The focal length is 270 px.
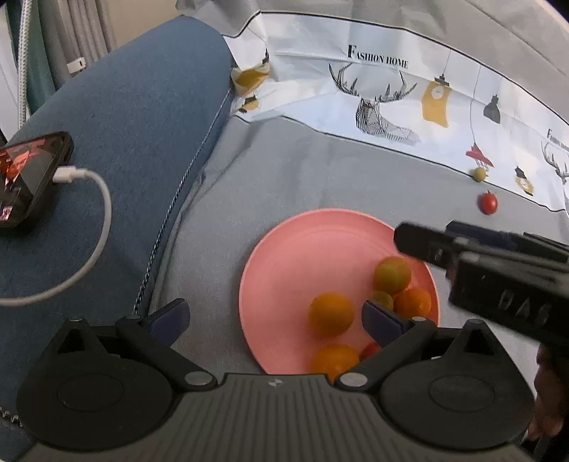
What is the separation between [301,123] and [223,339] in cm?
33.7

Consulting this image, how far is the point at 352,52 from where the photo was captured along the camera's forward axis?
0.414m

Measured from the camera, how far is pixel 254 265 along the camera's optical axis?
24.5 cm

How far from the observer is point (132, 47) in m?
0.250

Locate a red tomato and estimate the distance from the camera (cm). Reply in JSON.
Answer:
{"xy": [487, 203], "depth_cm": 32.7}

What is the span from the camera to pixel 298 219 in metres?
0.273

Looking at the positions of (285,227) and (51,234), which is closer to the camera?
(51,234)

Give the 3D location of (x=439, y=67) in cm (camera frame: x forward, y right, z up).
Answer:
(38.2, 32.9, 34.8)

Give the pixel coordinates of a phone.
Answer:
(28,177)

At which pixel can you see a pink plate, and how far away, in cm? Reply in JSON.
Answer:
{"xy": [284, 269], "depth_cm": 25.9}

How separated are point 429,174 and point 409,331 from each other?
37.0cm

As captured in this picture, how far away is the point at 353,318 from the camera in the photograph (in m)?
0.223

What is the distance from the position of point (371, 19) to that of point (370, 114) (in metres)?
0.206

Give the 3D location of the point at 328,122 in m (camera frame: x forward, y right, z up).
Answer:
(0.411, 0.085, 0.194)

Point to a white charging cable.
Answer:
(107,220)

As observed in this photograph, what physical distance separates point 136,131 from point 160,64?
0.120 metres

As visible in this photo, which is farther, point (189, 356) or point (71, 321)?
point (189, 356)

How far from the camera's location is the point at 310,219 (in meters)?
0.278

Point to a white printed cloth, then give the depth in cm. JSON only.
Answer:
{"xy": [391, 92], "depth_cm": 43.7}

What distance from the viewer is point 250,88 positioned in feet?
1.452

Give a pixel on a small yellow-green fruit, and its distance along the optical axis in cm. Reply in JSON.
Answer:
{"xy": [478, 174], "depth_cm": 35.9}

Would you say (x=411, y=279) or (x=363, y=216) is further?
(x=363, y=216)

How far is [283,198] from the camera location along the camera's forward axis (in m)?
0.312
